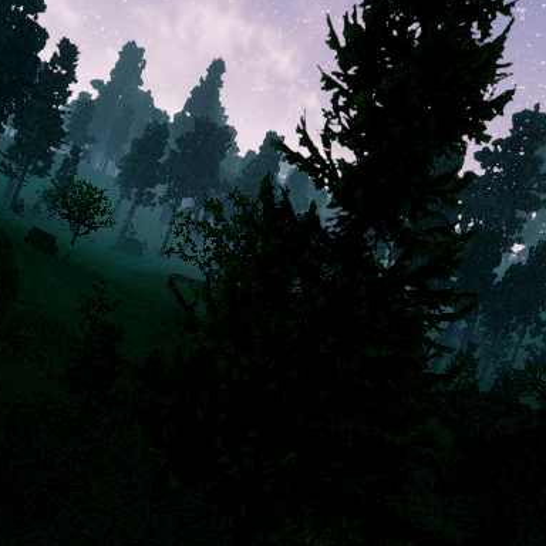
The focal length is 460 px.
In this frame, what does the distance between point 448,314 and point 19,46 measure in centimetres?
8575

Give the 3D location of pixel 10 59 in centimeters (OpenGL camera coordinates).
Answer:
(-4079, 3316, -7220)

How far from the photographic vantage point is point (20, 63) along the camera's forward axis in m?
74.1

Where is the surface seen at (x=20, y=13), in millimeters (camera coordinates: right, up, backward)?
(-42630, 43720, -78721)

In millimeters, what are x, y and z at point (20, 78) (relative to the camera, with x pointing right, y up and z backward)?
(-40656, 31154, -74696)

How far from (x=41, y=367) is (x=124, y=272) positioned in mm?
47019

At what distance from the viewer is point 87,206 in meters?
55.6

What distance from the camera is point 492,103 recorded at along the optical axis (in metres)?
10.3

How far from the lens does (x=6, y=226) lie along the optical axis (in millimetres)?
59001

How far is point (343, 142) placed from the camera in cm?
1364

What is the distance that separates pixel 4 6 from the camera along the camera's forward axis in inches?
3104

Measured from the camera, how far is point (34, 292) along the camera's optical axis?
4189cm

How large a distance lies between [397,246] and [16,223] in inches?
2989

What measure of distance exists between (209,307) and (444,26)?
8.59 m

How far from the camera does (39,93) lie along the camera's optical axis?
247ft

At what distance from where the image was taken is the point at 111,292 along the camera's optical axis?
5440 centimetres
